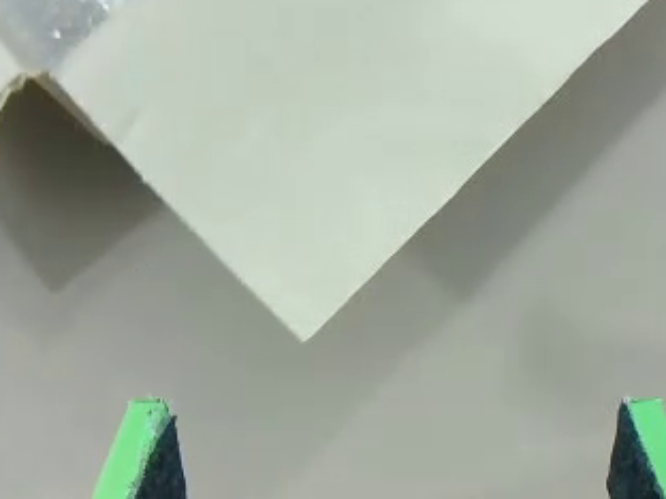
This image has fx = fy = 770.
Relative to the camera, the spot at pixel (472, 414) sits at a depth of 0.385 m.
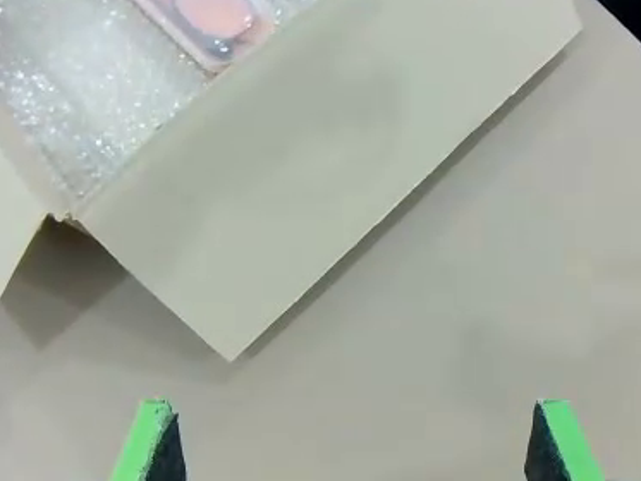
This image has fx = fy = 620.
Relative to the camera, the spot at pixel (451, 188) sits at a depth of 0.409 m.
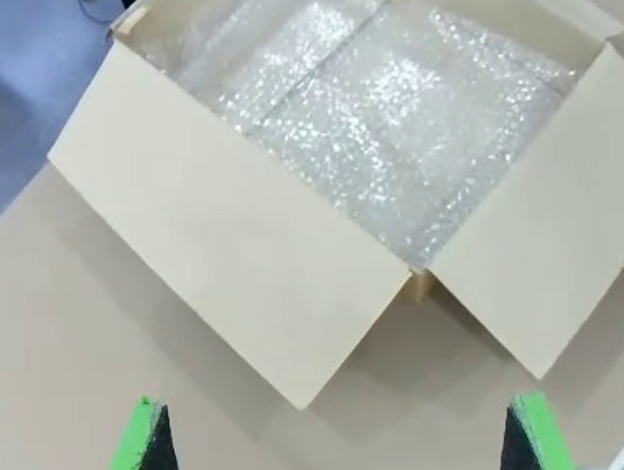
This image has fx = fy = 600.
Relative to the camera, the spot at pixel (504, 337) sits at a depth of 0.396 m.
